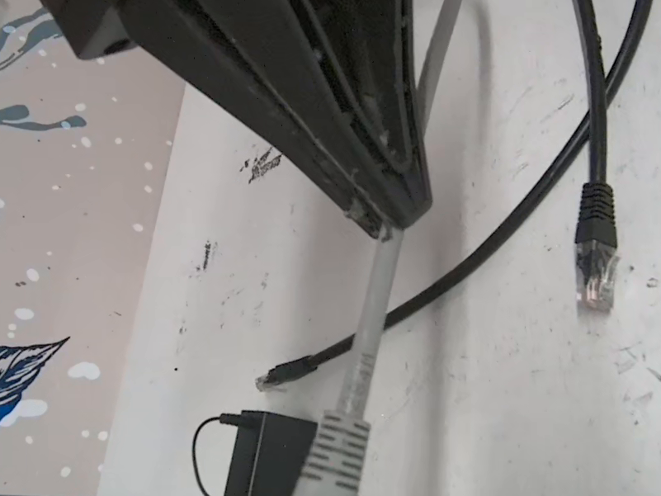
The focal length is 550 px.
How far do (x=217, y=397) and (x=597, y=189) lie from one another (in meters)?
0.291

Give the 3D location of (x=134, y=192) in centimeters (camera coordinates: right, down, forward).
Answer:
(-22.3, -5.8, 68.3)

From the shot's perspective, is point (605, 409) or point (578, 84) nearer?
point (605, 409)

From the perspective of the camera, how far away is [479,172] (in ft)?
0.865

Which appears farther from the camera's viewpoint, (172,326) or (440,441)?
(172,326)

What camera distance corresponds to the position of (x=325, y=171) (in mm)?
144

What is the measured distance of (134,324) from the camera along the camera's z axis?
22.70 inches

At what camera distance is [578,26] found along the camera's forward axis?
0.806ft

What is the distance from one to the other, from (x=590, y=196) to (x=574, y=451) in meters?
0.085

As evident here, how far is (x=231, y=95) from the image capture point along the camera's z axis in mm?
139

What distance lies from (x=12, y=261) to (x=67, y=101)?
18.8 cm

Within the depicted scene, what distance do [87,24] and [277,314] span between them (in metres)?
0.241

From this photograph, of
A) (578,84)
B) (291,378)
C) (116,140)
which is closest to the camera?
(578,84)

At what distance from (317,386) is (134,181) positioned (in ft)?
1.514

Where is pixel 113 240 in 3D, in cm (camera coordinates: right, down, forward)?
(-23.6, -0.5, 65.0)

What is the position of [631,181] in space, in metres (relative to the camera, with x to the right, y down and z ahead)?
(0.113, -0.023, 0.199)

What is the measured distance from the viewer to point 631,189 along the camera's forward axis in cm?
19.8

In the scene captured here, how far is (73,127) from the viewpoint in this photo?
0.666 meters

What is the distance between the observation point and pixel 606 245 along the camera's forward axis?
19.0 centimetres

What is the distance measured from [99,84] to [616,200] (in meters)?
0.646

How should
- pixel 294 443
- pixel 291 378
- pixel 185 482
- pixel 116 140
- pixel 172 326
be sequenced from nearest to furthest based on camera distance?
pixel 294 443 → pixel 291 378 → pixel 185 482 → pixel 172 326 → pixel 116 140

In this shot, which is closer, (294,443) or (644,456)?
(644,456)

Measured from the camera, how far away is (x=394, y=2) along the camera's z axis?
147mm
